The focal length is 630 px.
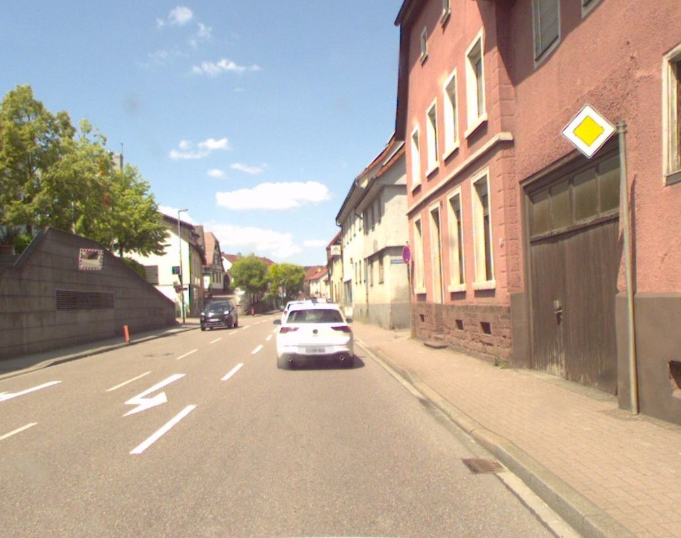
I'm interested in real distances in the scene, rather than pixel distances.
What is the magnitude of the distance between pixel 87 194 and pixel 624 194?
2537cm

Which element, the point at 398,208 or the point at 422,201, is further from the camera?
the point at 398,208

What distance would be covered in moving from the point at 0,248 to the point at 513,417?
2245 cm

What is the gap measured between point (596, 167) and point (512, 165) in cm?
299

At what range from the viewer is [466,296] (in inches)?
562

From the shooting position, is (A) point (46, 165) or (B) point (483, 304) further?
(A) point (46, 165)

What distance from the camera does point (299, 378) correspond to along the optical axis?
12158 millimetres

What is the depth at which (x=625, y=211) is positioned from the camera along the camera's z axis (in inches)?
285

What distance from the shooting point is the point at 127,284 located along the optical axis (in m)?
31.4

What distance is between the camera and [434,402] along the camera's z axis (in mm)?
9083

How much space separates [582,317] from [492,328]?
3.15m

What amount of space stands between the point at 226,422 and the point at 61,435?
1.93 meters

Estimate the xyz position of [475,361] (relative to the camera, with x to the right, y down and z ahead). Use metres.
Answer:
(2.70, 1.86, 12.84)

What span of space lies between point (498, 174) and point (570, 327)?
3.29 m

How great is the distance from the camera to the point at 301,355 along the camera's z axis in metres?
13.5

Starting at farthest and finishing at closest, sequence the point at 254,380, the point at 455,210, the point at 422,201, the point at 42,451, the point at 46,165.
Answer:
1. the point at 46,165
2. the point at 422,201
3. the point at 455,210
4. the point at 254,380
5. the point at 42,451

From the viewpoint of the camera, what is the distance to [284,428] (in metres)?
7.60

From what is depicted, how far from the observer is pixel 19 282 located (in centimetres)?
1937

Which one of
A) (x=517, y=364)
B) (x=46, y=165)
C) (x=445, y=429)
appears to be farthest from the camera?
(x=46, y=165)

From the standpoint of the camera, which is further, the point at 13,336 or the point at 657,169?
the point at 13,336

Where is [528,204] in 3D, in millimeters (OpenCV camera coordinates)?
(3230, -1088, 11183)

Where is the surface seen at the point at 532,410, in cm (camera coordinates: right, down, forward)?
(228, 168, 761)

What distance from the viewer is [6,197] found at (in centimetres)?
2723
